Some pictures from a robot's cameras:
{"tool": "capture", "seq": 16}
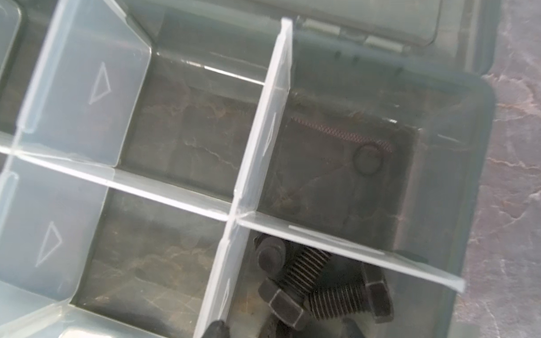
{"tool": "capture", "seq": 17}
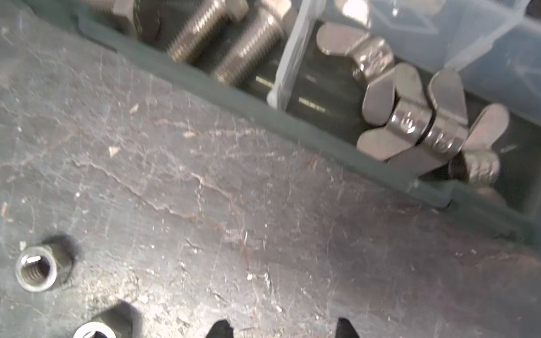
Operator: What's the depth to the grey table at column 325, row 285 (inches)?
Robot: 6.2 inches
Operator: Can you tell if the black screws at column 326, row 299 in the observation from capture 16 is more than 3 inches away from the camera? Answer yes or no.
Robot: yes
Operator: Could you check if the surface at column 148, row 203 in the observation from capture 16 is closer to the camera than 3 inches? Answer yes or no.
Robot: no
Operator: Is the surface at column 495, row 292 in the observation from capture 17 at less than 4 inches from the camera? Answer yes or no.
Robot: no
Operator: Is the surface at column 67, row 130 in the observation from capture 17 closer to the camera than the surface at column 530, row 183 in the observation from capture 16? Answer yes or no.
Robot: no
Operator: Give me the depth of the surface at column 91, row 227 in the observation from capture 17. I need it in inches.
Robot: 6.6 inches
